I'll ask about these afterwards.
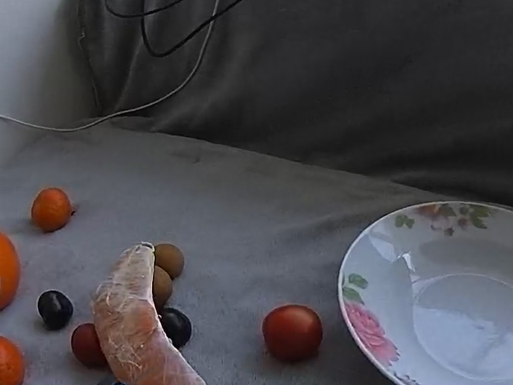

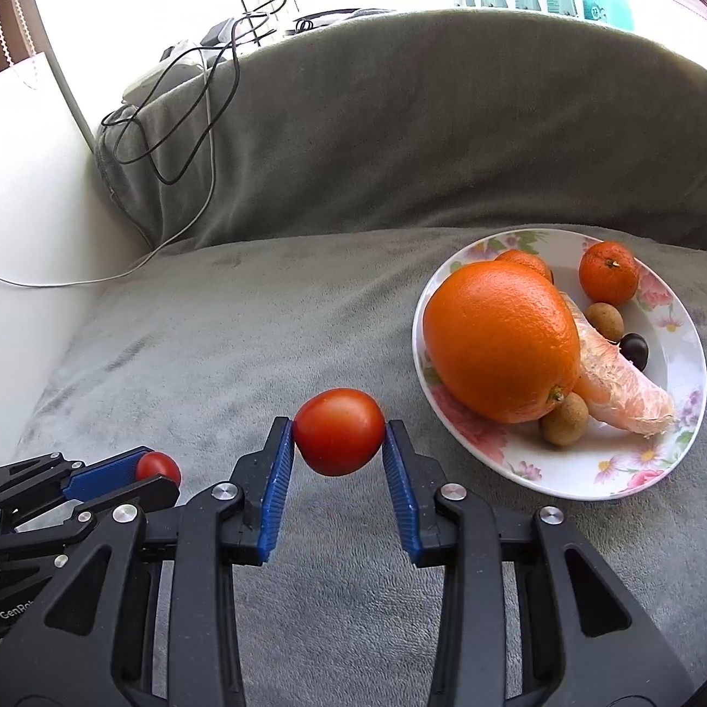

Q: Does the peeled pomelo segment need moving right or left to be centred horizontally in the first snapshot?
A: right
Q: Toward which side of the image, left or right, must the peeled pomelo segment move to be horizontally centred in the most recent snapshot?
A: left
